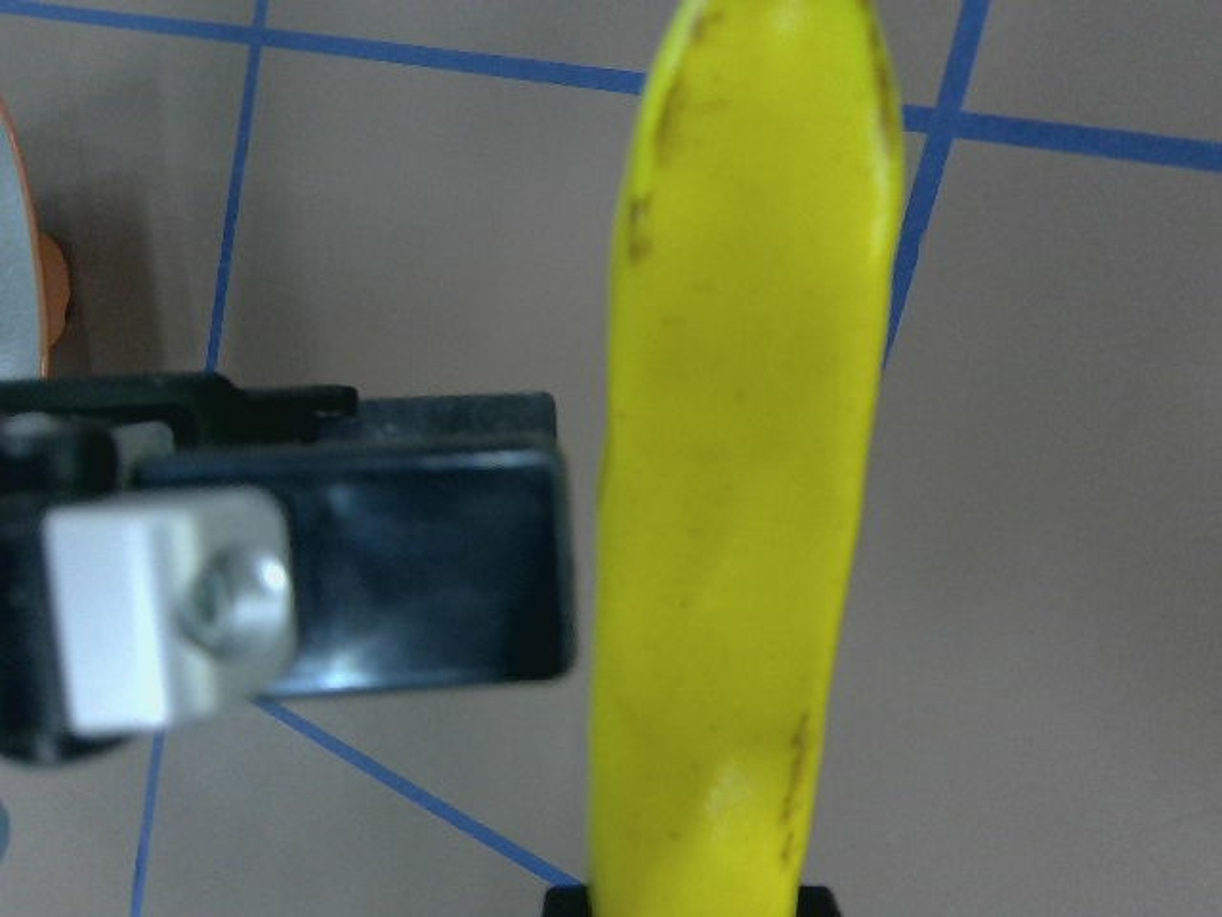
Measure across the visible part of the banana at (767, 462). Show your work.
Actual span ≈ 3.1 cm
Endpoints: (605, 442), (863, 475)
Span in the image = √((863 - 605)² + (475 - 442)²) = 260 px
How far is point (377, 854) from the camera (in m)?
0.521
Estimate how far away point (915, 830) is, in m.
0.373
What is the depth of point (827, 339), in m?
0.098
